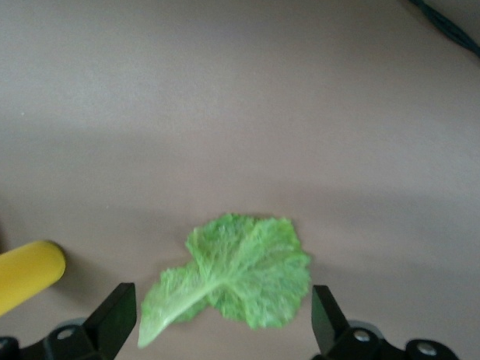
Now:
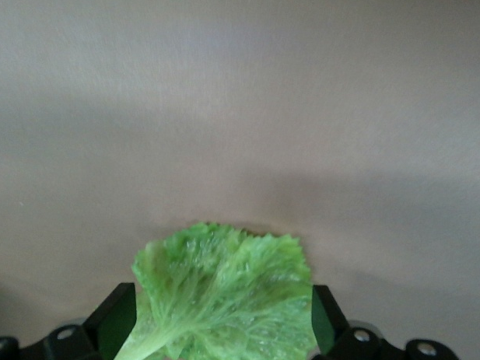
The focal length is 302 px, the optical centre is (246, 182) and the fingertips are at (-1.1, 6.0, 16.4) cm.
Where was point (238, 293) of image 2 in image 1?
[254, 258]
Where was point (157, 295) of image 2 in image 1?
[202, 261]
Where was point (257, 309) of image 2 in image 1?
[266, 267]
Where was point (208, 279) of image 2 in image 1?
[233, 251]
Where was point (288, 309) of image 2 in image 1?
[286, 267]
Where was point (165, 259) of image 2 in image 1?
[205, 239]
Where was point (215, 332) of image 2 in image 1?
[240, 283]
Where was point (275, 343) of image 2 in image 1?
[279, 291]
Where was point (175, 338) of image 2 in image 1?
[213, 290]
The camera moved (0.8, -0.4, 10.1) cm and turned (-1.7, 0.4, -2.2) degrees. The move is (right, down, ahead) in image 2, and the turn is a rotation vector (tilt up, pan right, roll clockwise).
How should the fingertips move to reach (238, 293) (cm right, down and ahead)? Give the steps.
Match in image 1: (254, 258)
Lens distortion: small
Corrected for the turn = (254, 258) rotated by (1.7, -0.4, 2.2) degrees = (249, 249)
Parallax in y = 249 - 293 = -44 px
Pixels from centre = 249 - 182 = 67 px
Depth = (focal length * move down - pixels from centre * move ahead) / parallax = (302 * (-0.4) - 67 * 10.1) / (-44) = (-120.8 - 676.7) / (-44) = -797.5 / (-44) = 18.1 cm
Right of the camera = (x - centre x) * depth / focal length = (238 - 246) * 18.1 / 302 = -0.5 cm
Down from the camera = (y - centre y) * depth / focal length = (293 - 182) * 18.1 / 302 = 6.7 cm
From the fingertips = (right, down, depth) - fingertips = (-0.5, 6.7, 18.1) - (-1.1, 6.0, 16.4) = (0.6, 0.7, 1.7) cm
Between the fingers? no
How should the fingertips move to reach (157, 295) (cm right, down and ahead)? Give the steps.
Match in image 1: (202, 261)
Lens distortion: small
Corrected for the turn = (202, 261) rotated by (1.7, -0.4, 2.2) degrees = (197, 250)
Parallax in y = 250 - 295 = -45 px
Pixels from centre = 250 - 182 = 68 px
Depth = (focal length * move down - pixels from centre * move ahead) / parallax = (302 * (-0.4) - 68 * 10.1) / (-45) = (-120.8 - 686.8) / (-45) = -807.6 / (-45) = 17.9 cm
Right of the camera = (x - centre x) * depth / focal length = (157 - 246) * 17.9 / 302 = -5.3 cm
Down from the camera = (y - centre y) * depth / focal length = (295 - 182) * 17.9 / 302 = 6.7 cm
From the fingertips = (right, down, depth) - fingertips = (-5.3, 6.7, 17.9) - (-1.1, 6.0, 16.4) = (-4.2, 0.7, 1.5) cm
Between the fingers? no
